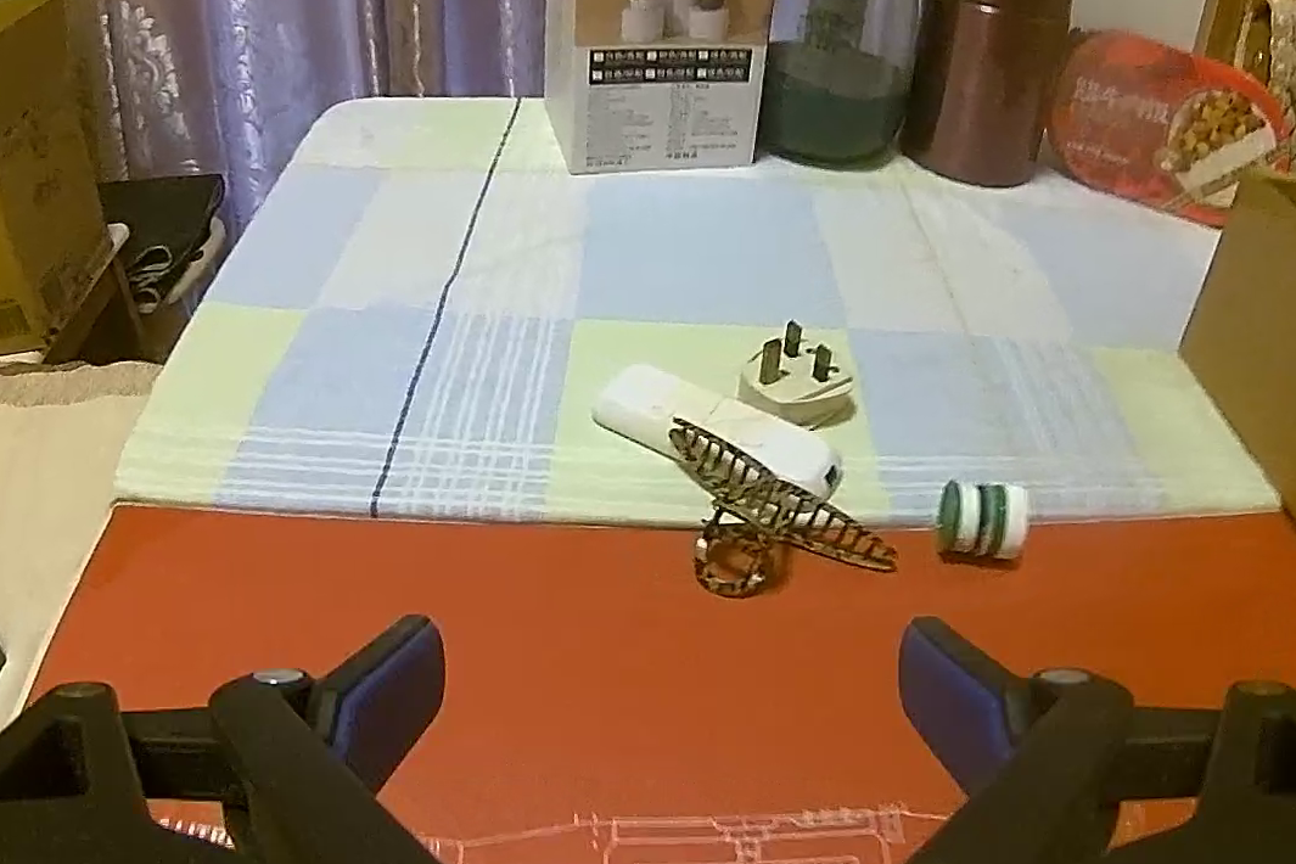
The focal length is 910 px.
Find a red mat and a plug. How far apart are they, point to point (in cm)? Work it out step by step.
Red mat: at (577, 648), depth ≈ 33.1 cm
Plug: at (796, 386), depth ≈ 42.6 cm
Gap in the image plane ≈ 13.7 cm
Depth gap = 42.6 − 33.1 = 9.5 cm
Total distance = √(gap in the image plane² + depth gap²) = √(13.7² + 9.5²) = 16.7 cm
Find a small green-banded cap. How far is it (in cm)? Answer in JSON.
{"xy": [988, 522], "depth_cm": 36.1}
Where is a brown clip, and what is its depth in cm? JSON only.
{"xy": [778, 526], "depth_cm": 37.8}
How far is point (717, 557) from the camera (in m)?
0.367
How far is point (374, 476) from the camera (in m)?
0.388
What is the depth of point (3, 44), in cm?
75.6
